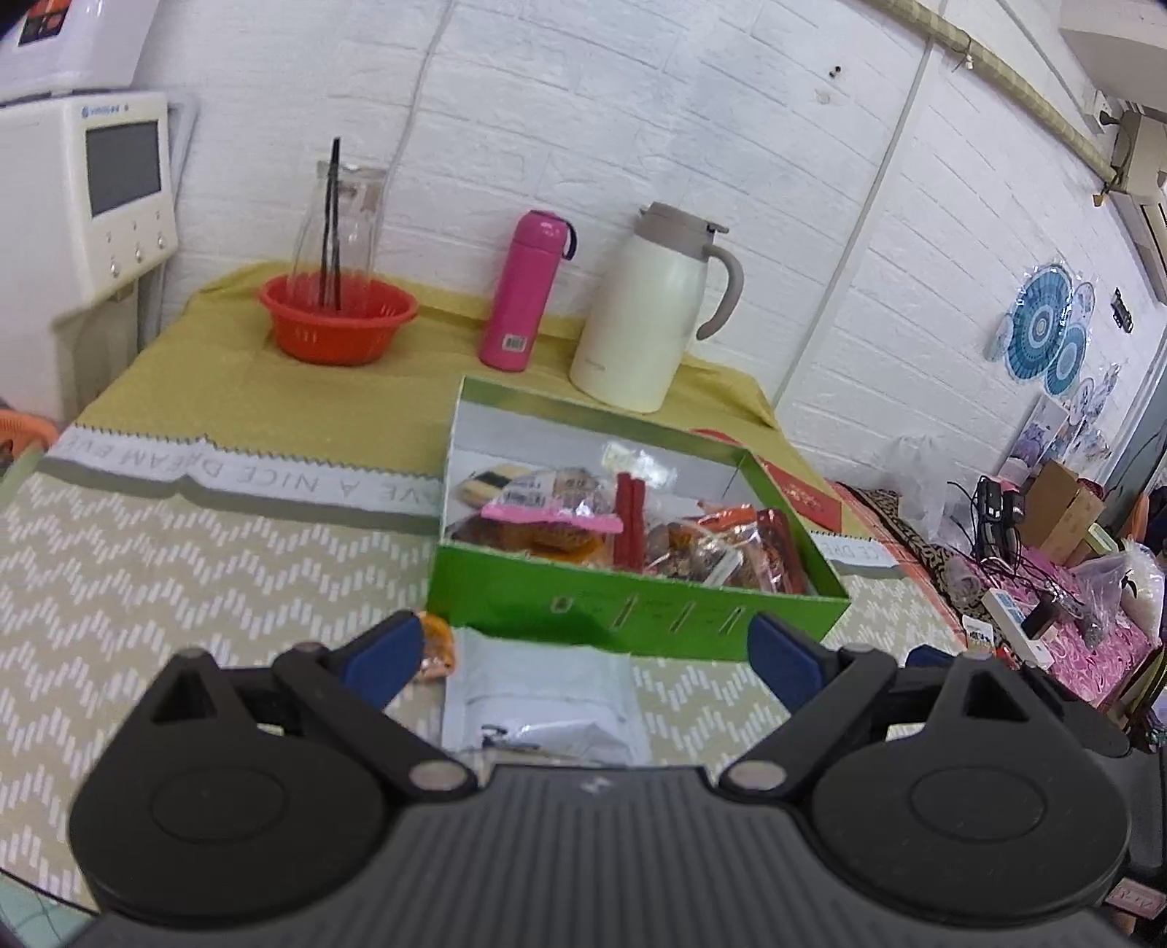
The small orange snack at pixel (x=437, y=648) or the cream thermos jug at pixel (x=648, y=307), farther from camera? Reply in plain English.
In this photo, of the small orange snack at pixel (x=437, y=648) and the cream thermos jug at pixel (x=648, y=307), the more distant one is the cream thermos jug.

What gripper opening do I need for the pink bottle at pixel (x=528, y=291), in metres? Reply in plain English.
The breadth of the pink bottle at pixel (x=528, y=291) is about 0.065 metres.

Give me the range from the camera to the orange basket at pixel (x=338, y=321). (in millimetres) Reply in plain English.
Along the camera's viewing axis, the orange basket at pixel (x=338, y=321) is 458 millimetres out.

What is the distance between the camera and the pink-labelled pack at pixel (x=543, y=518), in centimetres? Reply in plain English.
From the viewpoint of this photo, the pink-labelled pack at pixel (x=543, y=518) is 30.9 centimetres away.

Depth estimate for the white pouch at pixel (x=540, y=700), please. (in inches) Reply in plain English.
From the lens, the white pouch at pixel (x=540, y=700) is about 9.9 inches away.

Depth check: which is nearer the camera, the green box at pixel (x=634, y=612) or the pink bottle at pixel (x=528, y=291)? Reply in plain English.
Comparing how far the green box at pixel (x=634, y=612) and the pink bottle at pixel (x=528, y=291) are from the camera, the nearer is the green box.

